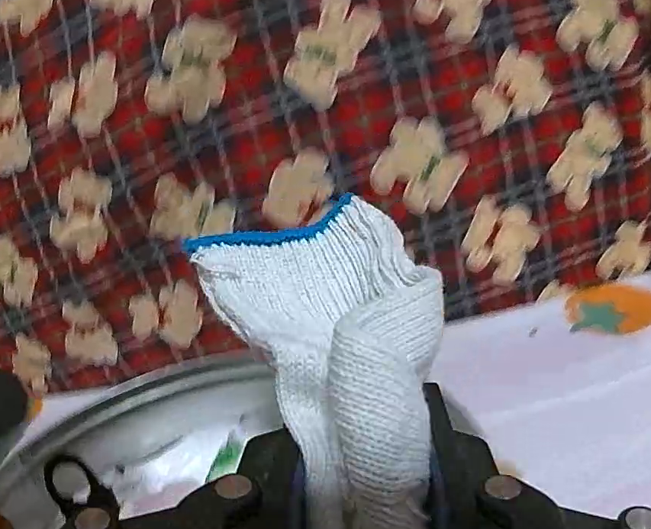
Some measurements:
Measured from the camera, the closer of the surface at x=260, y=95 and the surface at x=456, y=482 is the surface at x=456, y=482.
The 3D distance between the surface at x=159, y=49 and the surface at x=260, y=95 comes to 8.6 centimeters.
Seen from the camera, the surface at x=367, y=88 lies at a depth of 32.8 centimeters.
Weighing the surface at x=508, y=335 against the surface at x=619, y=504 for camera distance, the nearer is the surface at x=619, y=504.
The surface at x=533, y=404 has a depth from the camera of 27.5 centimeters.
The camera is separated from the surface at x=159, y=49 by 30.6 centimeters.
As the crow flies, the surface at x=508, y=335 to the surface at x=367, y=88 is 22.6 centimeters.
